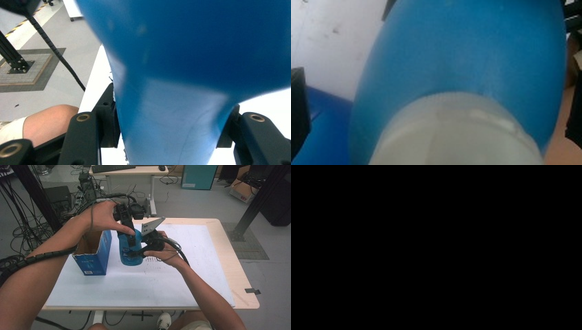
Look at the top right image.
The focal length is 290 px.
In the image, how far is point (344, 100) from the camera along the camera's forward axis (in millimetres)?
354

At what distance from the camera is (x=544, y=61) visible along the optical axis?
2.45 inches

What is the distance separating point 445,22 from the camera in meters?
0.06

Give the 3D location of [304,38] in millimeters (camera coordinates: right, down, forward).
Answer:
(-162, -54, 333)

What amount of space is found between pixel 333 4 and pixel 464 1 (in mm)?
302

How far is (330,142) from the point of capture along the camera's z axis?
264 mm

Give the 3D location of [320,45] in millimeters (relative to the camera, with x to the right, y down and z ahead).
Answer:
(-143, -46, 337)

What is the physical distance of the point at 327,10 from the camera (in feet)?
1.06

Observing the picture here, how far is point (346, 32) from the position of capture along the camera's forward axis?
333 mm

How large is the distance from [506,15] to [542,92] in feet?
0.06

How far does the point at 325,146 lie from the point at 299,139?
0.540 feet

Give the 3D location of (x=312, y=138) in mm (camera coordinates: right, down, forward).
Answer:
(-115, 52, 259)

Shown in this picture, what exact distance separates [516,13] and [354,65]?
310 mm

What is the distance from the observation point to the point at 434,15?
0.06 metres

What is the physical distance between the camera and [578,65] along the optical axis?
0.55 metres

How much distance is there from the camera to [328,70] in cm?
34.7
